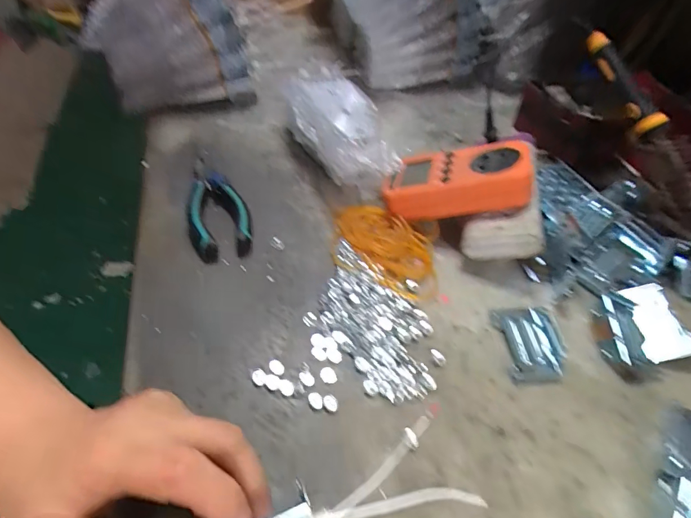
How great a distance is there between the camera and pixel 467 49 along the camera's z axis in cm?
55.4

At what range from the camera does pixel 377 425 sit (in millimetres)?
262

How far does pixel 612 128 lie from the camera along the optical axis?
0.42 m

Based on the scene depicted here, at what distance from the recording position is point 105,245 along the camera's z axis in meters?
1.30

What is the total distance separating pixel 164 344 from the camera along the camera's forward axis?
0.29 m

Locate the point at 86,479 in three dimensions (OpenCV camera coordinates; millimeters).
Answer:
(-110, 94, 168)

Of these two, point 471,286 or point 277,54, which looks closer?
point 471,286

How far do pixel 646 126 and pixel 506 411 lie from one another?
0.29 meters

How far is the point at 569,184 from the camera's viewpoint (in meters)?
0.40

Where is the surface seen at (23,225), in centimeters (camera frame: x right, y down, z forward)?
(-107.9, -11.2, 132.7)

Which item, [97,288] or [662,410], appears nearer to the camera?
[662,410]

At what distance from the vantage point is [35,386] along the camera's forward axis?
239 mm

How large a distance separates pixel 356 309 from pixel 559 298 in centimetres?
18.0

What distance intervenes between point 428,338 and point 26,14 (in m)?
2.50

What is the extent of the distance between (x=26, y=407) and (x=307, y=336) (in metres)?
0.17

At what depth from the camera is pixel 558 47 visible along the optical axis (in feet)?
1.68

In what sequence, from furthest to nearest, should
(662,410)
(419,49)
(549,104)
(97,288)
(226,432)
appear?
(97,288)
(419,49)
(549,104)
(662,410)
(226,432)

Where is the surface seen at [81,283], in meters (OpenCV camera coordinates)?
(-0.821, 0.077, 1.232)

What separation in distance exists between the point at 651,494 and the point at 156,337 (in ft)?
1.12

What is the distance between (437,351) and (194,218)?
231mm

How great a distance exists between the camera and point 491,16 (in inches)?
21.13

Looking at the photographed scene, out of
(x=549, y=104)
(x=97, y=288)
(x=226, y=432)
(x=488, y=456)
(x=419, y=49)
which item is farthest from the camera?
(x=97, y=288)

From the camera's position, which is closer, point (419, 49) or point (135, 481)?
point (135, 481)
